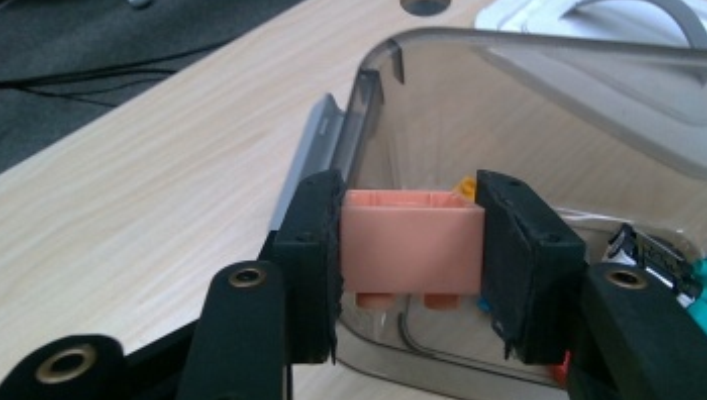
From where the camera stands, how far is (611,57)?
0.644 feet

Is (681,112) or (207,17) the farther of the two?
(207,17)

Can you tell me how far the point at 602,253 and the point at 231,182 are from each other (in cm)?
26.6

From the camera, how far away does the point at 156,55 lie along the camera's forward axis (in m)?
1.342

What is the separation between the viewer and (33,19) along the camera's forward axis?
1.488 m

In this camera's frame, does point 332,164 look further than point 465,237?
Yes

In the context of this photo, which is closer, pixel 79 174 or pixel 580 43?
pixel 580 43

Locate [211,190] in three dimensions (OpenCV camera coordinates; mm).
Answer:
(-108, -7, 338)

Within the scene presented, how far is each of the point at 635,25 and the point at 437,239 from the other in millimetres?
380

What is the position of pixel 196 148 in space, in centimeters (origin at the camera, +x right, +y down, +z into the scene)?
(-12.6, -4.2, 35.9)

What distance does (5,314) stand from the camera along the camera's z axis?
308 mm

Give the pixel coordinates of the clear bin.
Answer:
[592, 95]

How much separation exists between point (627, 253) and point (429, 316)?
0.384ft

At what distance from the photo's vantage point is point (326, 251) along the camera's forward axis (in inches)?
3.09

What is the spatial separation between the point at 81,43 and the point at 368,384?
5.111 feet

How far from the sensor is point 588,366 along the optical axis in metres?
0.070

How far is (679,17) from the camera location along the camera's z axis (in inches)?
12.27

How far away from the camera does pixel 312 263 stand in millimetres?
77
